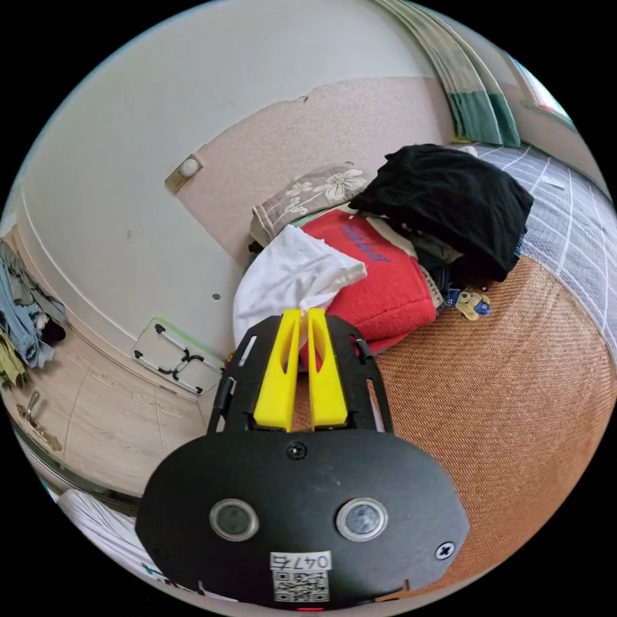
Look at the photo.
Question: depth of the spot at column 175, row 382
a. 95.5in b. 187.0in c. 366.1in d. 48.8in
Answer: d. 48.8in

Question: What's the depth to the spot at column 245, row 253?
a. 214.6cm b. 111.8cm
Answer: b. 111.8cm

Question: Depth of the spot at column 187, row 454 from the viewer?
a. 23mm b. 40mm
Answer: b. 40mm

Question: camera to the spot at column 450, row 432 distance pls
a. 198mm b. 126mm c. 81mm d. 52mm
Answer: a. 198mm

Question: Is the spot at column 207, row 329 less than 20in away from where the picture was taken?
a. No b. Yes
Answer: a. No

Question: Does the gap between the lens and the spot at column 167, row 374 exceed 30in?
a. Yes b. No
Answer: a. Yes

